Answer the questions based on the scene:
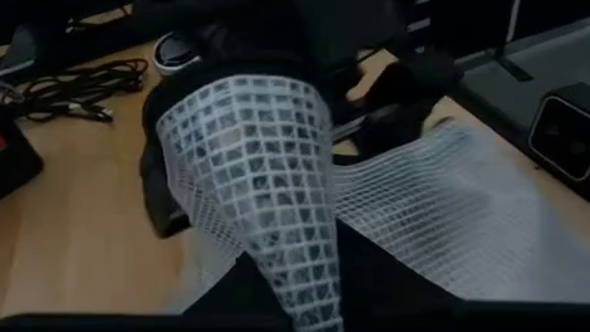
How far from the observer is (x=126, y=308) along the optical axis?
256 millimetres

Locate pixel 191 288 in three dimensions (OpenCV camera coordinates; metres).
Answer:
(-0.067, 0.079, 0.259)

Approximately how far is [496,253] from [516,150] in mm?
109

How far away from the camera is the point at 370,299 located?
0.062 metres

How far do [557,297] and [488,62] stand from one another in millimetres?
1975

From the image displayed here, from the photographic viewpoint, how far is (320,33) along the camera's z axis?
15.9 centimetres

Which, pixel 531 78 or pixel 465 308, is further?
pixel 531 78

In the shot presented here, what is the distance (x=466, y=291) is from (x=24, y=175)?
374 millimetres

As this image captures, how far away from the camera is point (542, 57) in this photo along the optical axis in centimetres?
192.4

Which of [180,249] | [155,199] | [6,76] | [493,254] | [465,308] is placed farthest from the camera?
[6,76]

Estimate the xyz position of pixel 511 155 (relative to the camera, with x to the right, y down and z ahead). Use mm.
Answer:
(154, -8, 305)

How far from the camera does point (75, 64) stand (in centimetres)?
52.5

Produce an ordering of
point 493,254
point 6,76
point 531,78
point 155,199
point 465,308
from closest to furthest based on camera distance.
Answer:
point 465,308 < point 155,199 < point 493,254 < point 6,76 < point 531,78

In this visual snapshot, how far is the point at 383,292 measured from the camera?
0.208 feet

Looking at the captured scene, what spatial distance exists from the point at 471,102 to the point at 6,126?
40.2cm

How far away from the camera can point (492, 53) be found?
1950 mm

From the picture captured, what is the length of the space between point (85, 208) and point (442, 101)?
318 millimetres

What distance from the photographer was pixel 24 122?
44.2cm

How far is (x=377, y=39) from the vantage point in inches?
6.64

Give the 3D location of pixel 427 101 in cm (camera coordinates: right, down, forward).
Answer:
(7.1, -3.5, 22.7)

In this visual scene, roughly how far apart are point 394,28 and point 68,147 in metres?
0.354

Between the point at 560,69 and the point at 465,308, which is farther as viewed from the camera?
the point at 560,69
